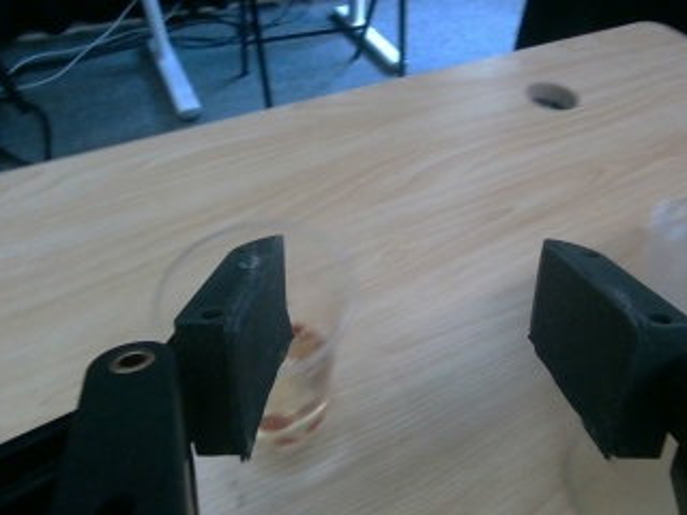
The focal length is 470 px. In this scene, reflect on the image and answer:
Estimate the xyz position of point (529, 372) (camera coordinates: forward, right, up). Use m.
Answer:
(0.252, 0.103, -0.064)

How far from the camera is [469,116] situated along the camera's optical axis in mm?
410

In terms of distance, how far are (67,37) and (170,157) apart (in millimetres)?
1830

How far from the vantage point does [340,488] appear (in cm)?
21.5

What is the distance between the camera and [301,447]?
0.227 meters

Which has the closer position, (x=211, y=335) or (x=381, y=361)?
(x=211, y=335)

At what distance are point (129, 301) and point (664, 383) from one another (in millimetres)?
274

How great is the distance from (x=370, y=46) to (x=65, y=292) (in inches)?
66.92

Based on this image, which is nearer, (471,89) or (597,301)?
(597,301)

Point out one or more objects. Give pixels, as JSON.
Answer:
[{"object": "small clear plastic cup", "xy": [329, 307]}]

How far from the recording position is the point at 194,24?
6.143 ft

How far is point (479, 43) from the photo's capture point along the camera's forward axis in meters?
1.841

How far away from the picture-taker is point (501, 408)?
0.783 feet

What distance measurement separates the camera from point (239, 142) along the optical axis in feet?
1.242

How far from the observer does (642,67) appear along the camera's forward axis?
47.7 cm

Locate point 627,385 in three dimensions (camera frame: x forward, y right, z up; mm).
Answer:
(72, 46, -20)

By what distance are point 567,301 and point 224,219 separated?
10.53 inches
